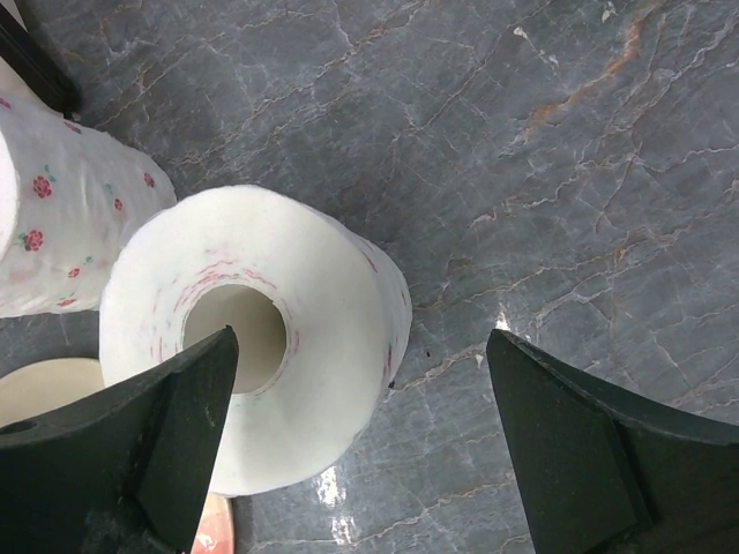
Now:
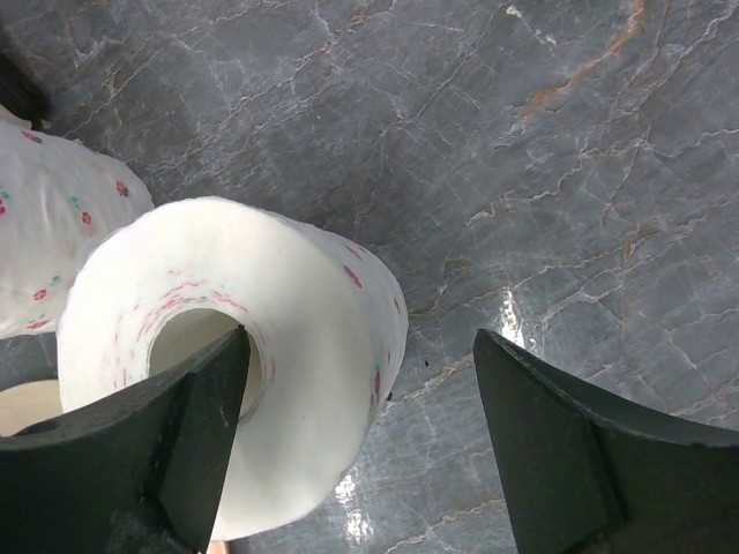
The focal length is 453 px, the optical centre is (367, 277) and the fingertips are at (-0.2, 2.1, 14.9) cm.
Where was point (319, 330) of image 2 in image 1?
[340, 308]
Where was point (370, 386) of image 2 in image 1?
[383, 362]
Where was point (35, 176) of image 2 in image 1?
[76, 162]
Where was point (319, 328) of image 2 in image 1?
[340, 305]
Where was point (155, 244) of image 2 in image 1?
[195, 225]
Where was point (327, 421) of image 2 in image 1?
[345, 389]
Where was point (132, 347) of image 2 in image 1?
[168, 318]
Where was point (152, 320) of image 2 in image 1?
[189, 293]
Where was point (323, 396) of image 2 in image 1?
[342, 367]
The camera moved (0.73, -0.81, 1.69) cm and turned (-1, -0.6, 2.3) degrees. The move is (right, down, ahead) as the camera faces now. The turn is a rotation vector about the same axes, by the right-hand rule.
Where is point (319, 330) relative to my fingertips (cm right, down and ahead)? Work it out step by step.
Match in image 1: (340, 308)
Lens distortion: small
With the camera's turn undone = (340, 308) rotated by (1, 0.6, -2.3) degrees = (346, 301)
Shift in y = 301 − 330 = -29 px
Pixels from centre = 301 − 277 = 24 px
Depth = (focal length × move down − pixels from centre × move ahead) ÷ shift = (453 × (-0.81) − 24 × 1.69) ÷ (-29) = (-366.93 − 40.56) ÷ (-29) = -407.49 ÷ (-29) = 14.1 cm
Right of the camera = (x − centre x) × depth ÷ focal length = (319 − 367) × 14.1 ÷ 453 = -1.5 cm
Down from the camera = (y − centre y) × depth ÷ focal length = (330 − 277) × 14.1 ÷ 453 = 1.6 cm
From the fingertips = (right, down, depth) − fingertips = (-1.5, 1.6, 14.1) − (-0.2, 2.1, 14.9) = (-1.3, -0.5, -0.8) cm
Between the fingers? yes
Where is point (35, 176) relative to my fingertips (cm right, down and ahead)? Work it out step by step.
Match in image 1: (76, 162)
Lens distortion: small
With the camera's turn undone = (76, 162) rotated by (1, 0.6, -2.3) degrees = (77, 166)
Shift in x = 77 − 35 = 42 px
Pixels from centre = 77 − 367 = -290 px
Depth = (focal length × move right − pixels from centre × move ahead) ÷ shift = (453 × 0.73 − (-290) × 1.69) ÷ 42 = (330.69 − (-490.1)) ÷ 42 = 820.79 ÷ 42 = 19.5 cm
Right of the camera ≈ -14.5 cm
Down from the camera ≈ -4.5 cm
From the fingertips = (right, down, depth) − fingertips = (-14.5, -4.5, 19.5) − (-0.2, 2.1, 14.9) = (-14.3, -6.6, 4.6) cm
Between the fingers? no
